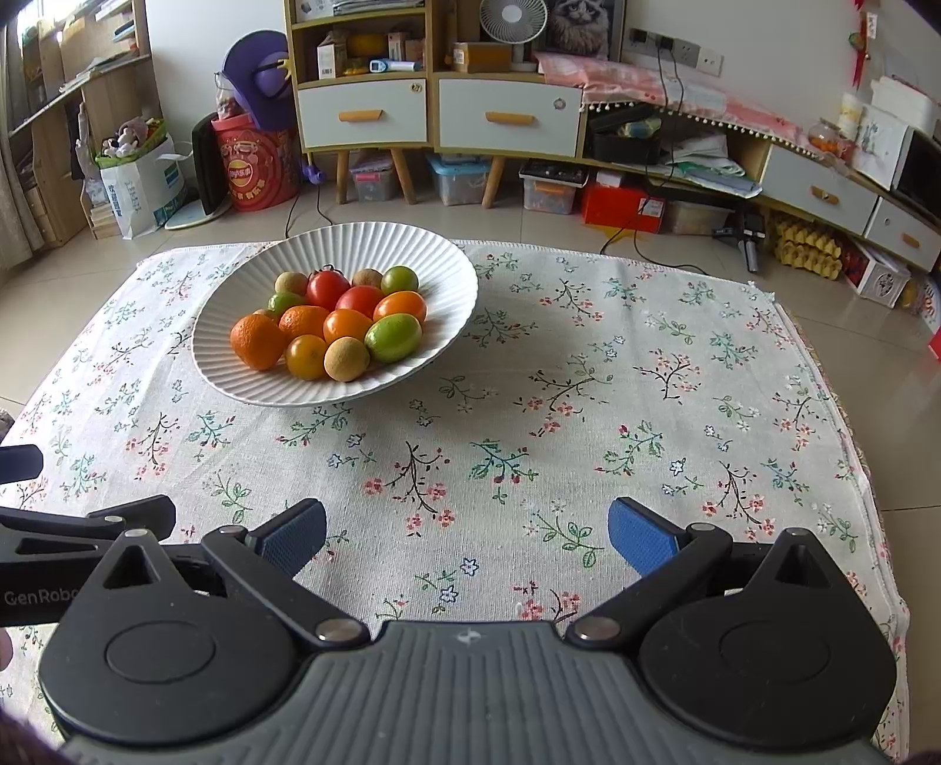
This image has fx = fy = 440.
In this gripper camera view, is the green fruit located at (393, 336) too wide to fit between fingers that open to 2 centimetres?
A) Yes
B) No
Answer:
A)
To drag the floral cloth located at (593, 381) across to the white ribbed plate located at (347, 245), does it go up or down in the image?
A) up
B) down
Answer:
A)
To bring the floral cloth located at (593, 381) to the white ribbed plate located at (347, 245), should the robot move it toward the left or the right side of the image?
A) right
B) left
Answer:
B)
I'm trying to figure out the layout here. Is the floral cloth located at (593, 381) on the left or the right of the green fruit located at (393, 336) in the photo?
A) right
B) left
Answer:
A)
